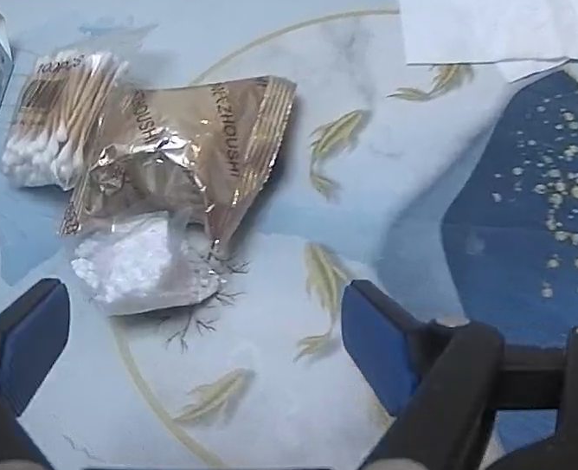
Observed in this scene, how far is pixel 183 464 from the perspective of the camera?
233mm

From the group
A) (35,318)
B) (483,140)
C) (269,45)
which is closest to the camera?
(35,318)

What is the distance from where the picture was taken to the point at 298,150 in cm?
29.3

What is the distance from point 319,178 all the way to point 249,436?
0.115 m

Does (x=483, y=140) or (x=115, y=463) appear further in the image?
(x=483, y=140)

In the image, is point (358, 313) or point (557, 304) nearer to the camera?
point (358, 313)

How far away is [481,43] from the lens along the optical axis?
310mm

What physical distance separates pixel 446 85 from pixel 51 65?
0.647 feet

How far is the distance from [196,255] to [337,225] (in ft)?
0.204

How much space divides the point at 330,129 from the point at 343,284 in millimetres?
77

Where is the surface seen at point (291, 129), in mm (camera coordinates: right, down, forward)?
(1, -49, 299)

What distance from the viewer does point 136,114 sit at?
258 millimetres

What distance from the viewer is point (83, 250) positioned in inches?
9.92

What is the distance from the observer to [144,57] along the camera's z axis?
1.089ft

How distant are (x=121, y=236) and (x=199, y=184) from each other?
37mm

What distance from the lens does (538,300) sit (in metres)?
0.248

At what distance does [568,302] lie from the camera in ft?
0.806

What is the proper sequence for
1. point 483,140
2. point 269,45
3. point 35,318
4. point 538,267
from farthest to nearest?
point 269,45, point 483,140, point 538,267, point 35,318

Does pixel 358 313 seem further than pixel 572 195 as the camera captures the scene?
No

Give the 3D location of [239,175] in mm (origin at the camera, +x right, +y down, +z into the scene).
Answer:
(-20, -24, 261)

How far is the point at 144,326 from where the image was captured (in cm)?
26.0

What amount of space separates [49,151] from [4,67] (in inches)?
3.93

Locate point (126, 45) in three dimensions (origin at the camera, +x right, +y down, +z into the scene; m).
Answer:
(-0.089, -0.104, 0.337)
